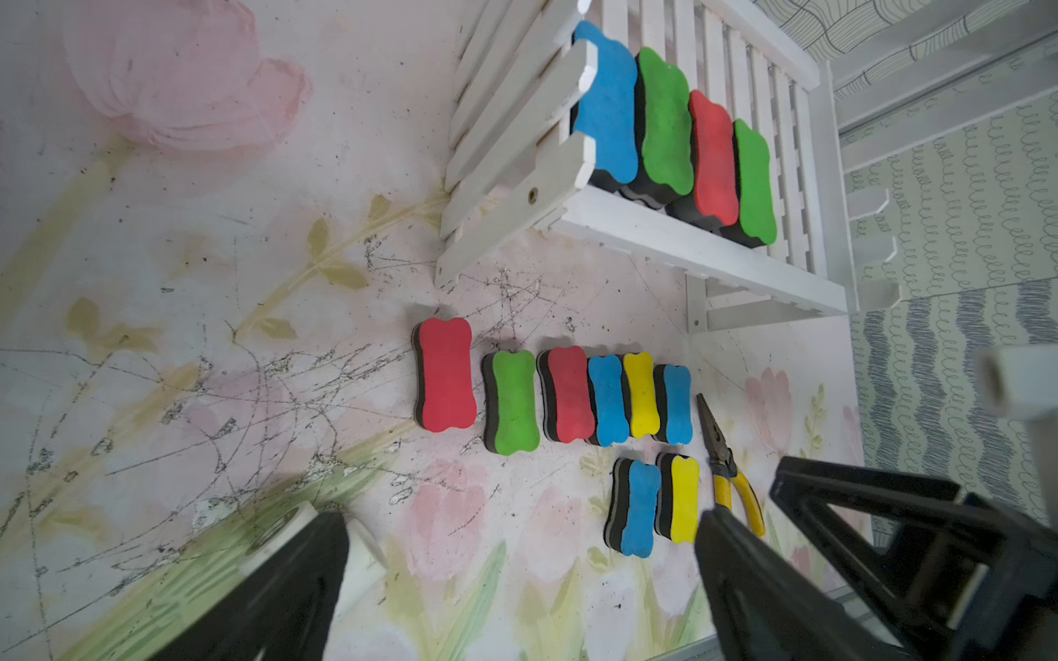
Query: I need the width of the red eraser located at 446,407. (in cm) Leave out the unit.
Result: 3.5
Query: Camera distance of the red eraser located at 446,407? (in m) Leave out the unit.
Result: 0.248
